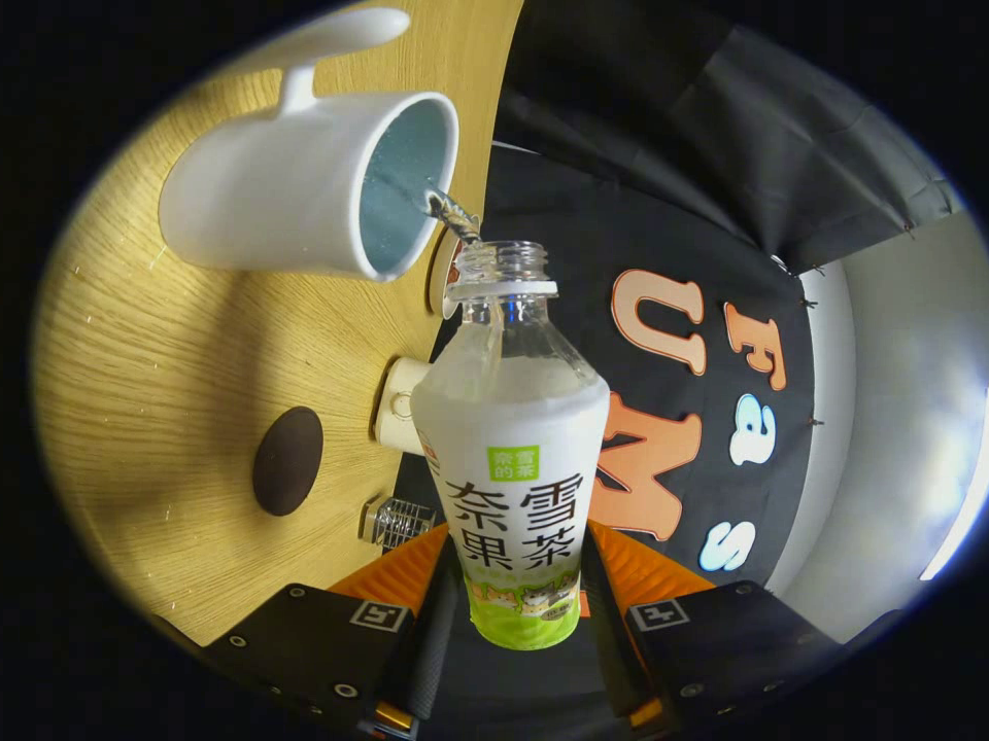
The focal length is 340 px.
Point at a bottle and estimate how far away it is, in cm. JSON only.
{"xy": [511, 394], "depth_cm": 8.0}
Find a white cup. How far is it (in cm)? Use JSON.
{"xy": [282, 202], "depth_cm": 4.2}
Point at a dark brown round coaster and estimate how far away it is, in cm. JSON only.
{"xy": [287, 459], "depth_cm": 19.7}
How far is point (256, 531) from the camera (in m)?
0.154
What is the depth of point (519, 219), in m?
0.756
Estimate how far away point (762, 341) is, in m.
0.891
